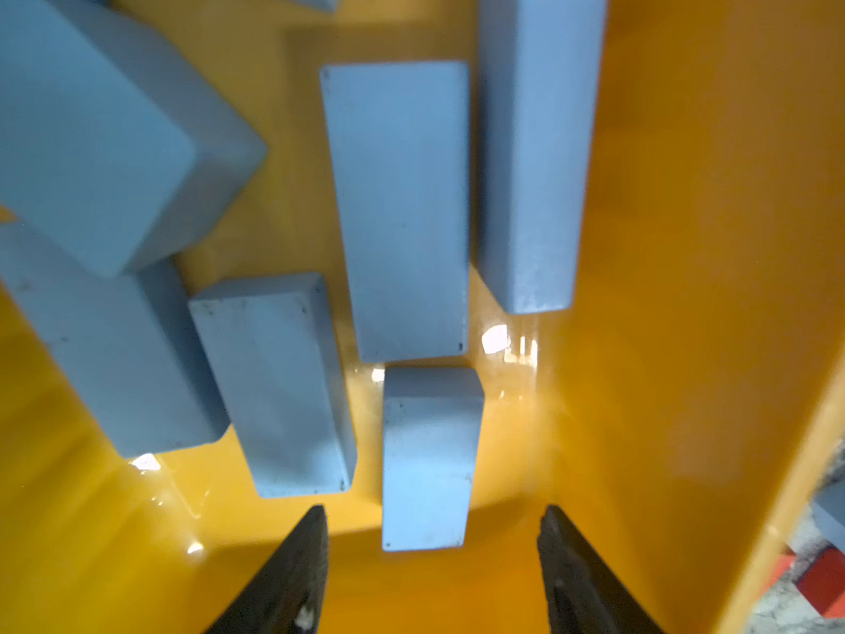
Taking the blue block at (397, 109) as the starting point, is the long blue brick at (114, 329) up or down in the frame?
down
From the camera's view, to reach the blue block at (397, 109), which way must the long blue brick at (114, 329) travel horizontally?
right
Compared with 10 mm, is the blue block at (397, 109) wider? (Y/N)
Y
